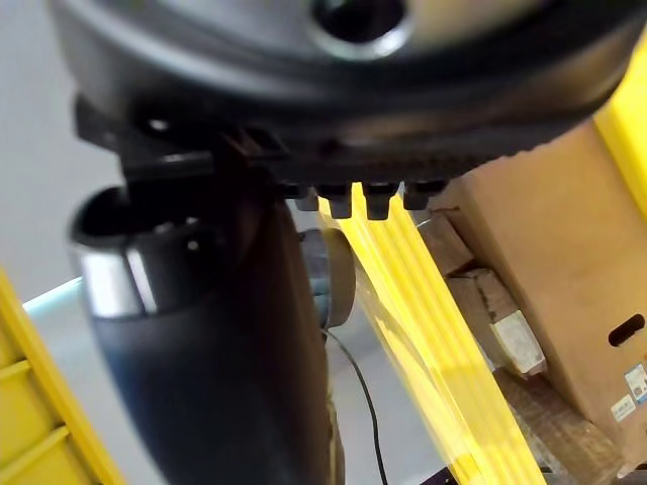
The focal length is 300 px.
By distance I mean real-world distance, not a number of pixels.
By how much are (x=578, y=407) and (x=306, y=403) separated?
0.700 metres

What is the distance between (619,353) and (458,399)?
469 mm

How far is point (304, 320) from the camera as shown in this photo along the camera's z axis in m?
0.067

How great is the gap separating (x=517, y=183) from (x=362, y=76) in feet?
1.793

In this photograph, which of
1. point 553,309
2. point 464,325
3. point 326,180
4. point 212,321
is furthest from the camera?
point 553,309

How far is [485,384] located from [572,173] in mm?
422

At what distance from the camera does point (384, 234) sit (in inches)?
10.45

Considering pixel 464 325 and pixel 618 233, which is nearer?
pixel 464 325

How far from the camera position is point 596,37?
0.048m

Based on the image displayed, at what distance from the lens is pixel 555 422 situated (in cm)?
55.3

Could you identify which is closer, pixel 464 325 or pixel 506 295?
pixel 464 325

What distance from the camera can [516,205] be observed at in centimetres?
50.2

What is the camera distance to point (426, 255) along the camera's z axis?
0.271 meters

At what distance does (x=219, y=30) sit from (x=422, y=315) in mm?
269

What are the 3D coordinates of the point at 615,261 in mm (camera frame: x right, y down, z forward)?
(492, 23, 525)

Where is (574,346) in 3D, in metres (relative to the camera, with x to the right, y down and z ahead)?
(0.422, 0.170, 0.526)

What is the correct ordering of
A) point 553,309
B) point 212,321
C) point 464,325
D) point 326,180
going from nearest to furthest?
1. point 212,321
2. point 326,180
3. point 464,325
4. point 553,309

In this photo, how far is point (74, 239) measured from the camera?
0.045 meters

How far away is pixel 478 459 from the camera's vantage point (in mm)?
300

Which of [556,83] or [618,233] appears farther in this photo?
[618,233]

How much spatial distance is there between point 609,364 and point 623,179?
32.5 centimetres

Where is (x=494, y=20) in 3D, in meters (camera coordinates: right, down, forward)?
(0.025, -0.034, 0.045)

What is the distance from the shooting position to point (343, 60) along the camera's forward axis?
48mm
